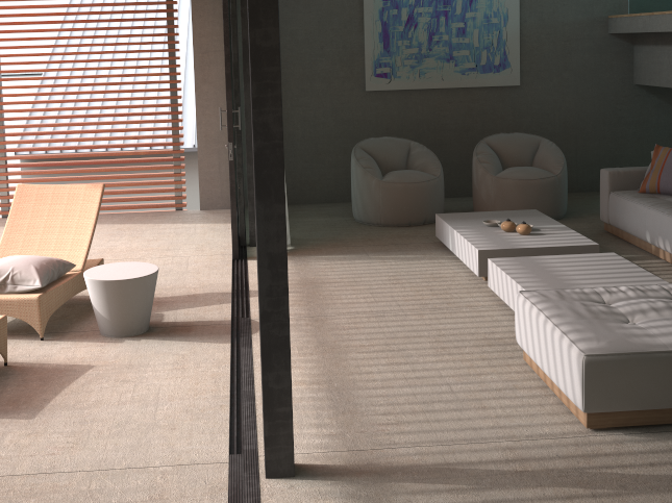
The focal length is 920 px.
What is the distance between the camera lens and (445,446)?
4217mm

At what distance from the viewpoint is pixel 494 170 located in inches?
355

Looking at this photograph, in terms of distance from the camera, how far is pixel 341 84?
996 cm

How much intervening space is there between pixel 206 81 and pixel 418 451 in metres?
6.48

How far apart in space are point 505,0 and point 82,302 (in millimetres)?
5833

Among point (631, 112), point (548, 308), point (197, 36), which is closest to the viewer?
point (548, 308)

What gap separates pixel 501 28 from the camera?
32.8 feet

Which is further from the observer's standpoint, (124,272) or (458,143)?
(458,143)

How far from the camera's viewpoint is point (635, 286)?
515 centimetres

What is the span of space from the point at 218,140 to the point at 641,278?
5.33m

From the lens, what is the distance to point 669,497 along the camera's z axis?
375 centimetres

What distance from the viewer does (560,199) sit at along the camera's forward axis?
8.96 m

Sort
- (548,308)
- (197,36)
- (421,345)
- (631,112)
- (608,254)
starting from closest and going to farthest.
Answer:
1. (548,308)
2. (421,345)
3. (608,254)
4. (197,36)
5. (631,112)

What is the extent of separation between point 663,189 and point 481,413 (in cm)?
413

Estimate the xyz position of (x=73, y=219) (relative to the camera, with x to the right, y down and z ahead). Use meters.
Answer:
(-1.89, -0.23, 6.58)

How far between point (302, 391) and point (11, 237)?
2856 mm

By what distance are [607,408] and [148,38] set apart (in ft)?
42.4

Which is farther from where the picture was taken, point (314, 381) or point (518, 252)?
point (518, 252)

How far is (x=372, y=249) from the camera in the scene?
26.2ft

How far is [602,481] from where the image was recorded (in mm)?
3880

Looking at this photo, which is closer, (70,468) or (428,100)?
(70,468)

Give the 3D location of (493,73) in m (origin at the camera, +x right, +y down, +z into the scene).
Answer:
(1.74, -1.96, 10.09)

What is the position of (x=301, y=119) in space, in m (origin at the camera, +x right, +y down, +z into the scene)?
(-0.38, -1.45, 10.00)
